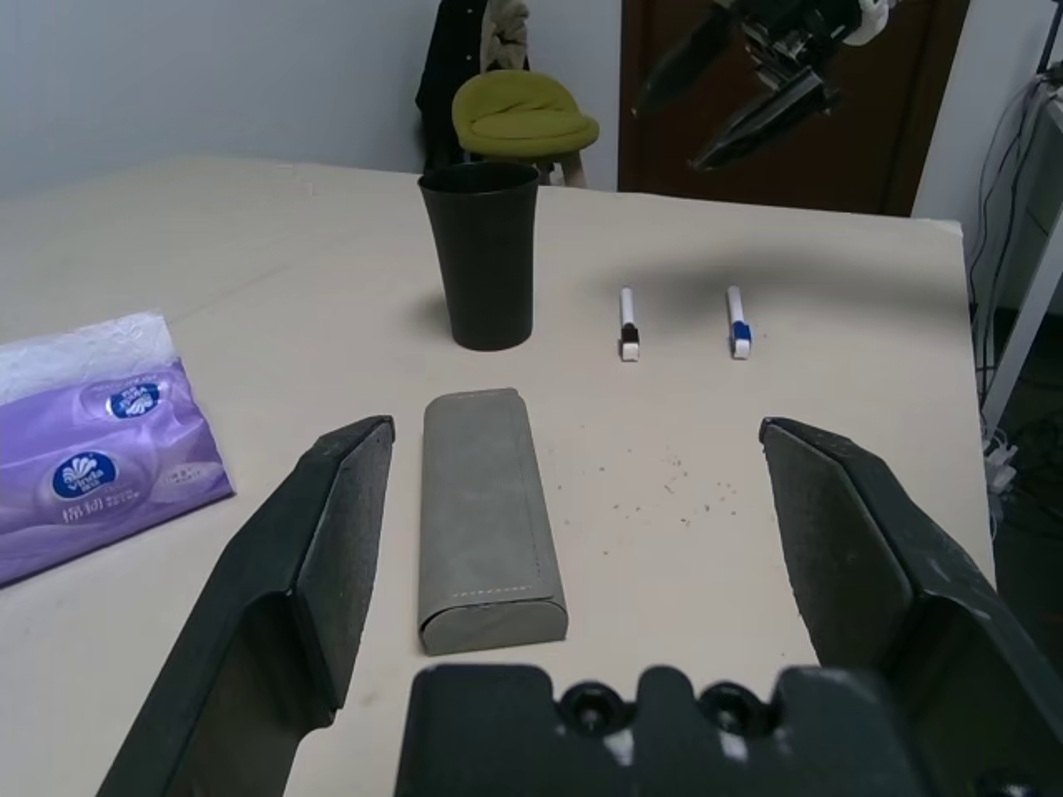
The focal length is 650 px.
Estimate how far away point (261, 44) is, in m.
1.750
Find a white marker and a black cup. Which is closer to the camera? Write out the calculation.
White marker: at (739, 331), depth: about 45.4 cm
Black cup: at (482, 203), depth: about 40.0 cm
Depths: 40.0 < 45.4
Closer to the camera: black cup
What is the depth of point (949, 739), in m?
0.074
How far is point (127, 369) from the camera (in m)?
0.329
